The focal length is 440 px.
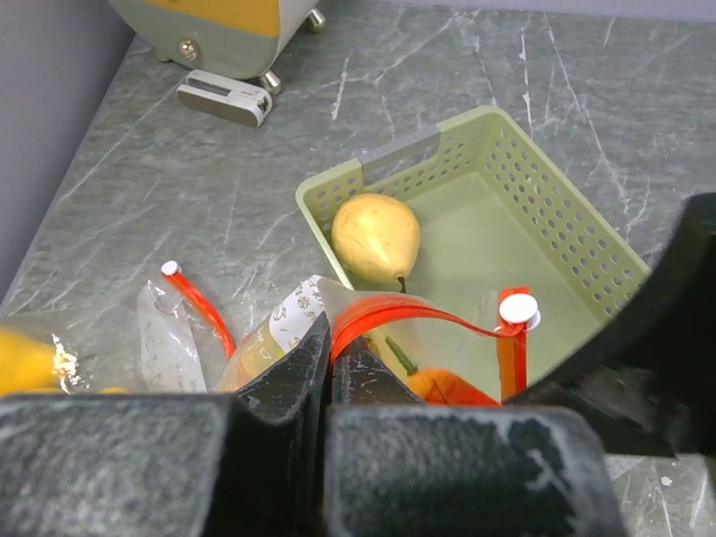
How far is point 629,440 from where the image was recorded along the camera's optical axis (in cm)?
16.3

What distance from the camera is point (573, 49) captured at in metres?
0.553

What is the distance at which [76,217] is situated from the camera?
45.0cm

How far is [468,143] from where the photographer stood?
1.388 feet

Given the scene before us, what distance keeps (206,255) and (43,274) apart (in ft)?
0.522

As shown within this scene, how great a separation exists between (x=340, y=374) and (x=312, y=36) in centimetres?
57.4

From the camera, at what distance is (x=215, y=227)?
442mm

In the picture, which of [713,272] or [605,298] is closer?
[713,272]

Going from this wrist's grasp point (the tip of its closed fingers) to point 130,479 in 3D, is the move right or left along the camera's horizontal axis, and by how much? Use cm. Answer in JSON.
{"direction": "left", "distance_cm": 1.7}

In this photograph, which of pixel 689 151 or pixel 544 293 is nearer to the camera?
pixel 544 293

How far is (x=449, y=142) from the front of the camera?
0.407 metres

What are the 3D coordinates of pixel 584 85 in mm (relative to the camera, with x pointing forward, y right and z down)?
(526, 276, -226)

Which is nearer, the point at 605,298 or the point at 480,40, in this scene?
the point at 605,298

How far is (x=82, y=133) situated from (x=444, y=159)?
0.438 m

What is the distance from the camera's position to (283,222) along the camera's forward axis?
0.445 meters

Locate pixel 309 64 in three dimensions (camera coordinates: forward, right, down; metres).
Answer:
(0.543, -0.059, -0.259)

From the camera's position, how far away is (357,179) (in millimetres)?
384

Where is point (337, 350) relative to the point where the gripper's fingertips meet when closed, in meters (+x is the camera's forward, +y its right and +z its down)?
(-0.034, -0.006, 0.002)

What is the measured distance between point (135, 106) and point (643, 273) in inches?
21.63

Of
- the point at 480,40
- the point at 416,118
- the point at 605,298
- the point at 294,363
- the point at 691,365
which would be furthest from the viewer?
the point at 480,40

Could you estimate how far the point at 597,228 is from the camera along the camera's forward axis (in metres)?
0.342

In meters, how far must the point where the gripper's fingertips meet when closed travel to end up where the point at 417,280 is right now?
0.270

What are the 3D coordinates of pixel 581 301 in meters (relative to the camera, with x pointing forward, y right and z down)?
(0.396, 0.204, 0.027)

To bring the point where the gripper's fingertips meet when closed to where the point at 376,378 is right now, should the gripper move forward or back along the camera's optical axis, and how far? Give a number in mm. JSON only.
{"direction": "back", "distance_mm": 54}

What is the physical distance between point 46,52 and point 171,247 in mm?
262

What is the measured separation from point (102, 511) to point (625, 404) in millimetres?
168

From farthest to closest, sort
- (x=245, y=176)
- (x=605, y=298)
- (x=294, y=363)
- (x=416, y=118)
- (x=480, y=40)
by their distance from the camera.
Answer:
(x=480, y=40)
(x=416, y=118)
(x=245, y=176)
(x=605, y=298)
(x=294, y=363)
